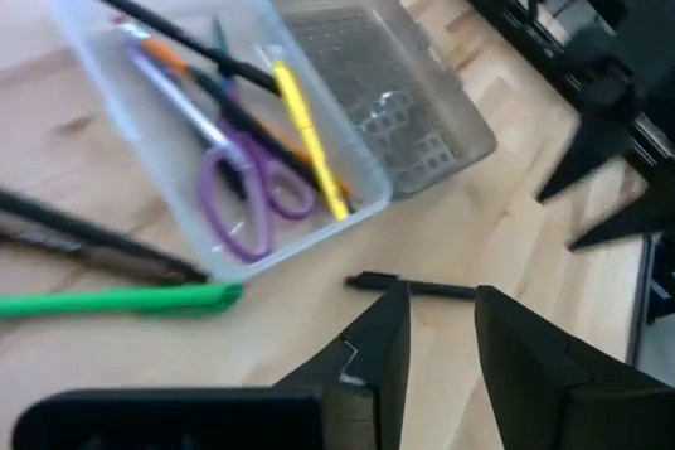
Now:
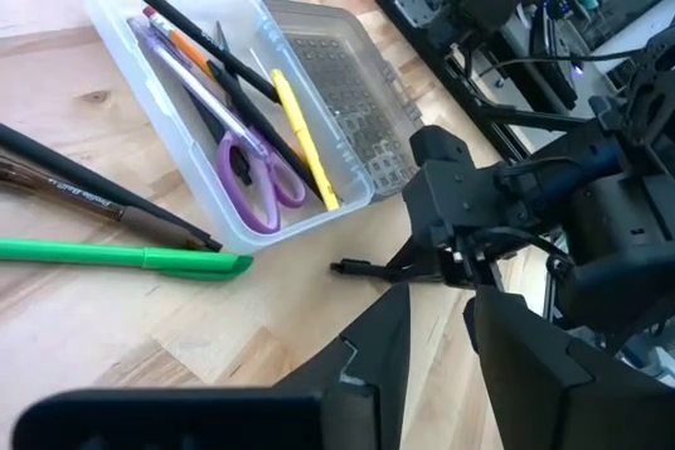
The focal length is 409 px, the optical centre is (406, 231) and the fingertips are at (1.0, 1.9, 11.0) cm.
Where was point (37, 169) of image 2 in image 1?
[4, 217]
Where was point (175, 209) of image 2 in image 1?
[159, 240]
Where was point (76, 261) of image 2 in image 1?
[41, 313]
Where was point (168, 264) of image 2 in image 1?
[144, 304]
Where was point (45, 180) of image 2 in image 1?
[9, 231]
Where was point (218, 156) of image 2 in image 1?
[200, 176]
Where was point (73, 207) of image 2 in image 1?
[43, 254]
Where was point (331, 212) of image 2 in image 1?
[341, 222]
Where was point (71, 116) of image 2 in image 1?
[47, 151]
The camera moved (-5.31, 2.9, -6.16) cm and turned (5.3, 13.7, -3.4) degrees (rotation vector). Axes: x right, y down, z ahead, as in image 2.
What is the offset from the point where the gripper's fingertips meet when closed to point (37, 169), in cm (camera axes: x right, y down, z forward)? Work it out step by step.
In image 1: (4, 217)
Lens distortion: small
With the camera's turn undone = (4, 217) rotated by (-5.3, -13.7, 3.4) degrees = (-251, 221)
Parallax in x = -251 - 37 = -288 px
Pixels from centre = -251 - 406 = -657 px
Depth = (focal length · move right - pixels from centre · move ahead) / parallax = (409 · (-5.31) - (-657) · (-6.16)) / (-288) = (-2171.79 - 4047.12) / (-288) = -6218.91 / (-288) = 21.6 cm
Right of the camera ≈ -19.8 cm
Down from the camera ≈ -3.3 cm
Offset = (right, down, depth) - fingertips = (-19.8, -3.3, 21.6) - (1.0, 1.9, 11.0) = (-20.8, -5.2, 10.6) cm
If I closed now, would that point be between the fingertips? no
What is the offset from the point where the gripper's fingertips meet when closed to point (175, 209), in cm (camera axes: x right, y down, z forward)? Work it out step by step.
In image 1: (159, 240)
Lens distortion: small
With the camera's turn undone = (159, 240) rotated by (-5.3, -13.7, 3.4) degrees = (-4, 263)
Parallax in x = -4 - 175 = -179 px
Pixels from centre = -4 - 406 = -410 px
Depth = (focal length · move right - pixels from centre · move ahead) / parallax = (409 · (-5.31) - (-410) · (-6.16)) / (-179) = (-2171.79 - 2525.6) / (-179) = -4697.39 / (-179) = 26.2 cm
Right of the camera = (x - centre x) · depth / focal length = (175 - 406) · 26.2 / 409 = -14.8 cm
Down from the camera = (y - centre y) · depth / focal length = (209 - 231) · 26.2 / 409 = -1.4 cm
Offset = (right, down, depth) - fingertips = (-14.8, -1.4, 26.2) - (1.0, 1.9, 11.0) = (-15.8, -3.3, 15.2) cm
If I closed now, would that point be between the fingertips? no
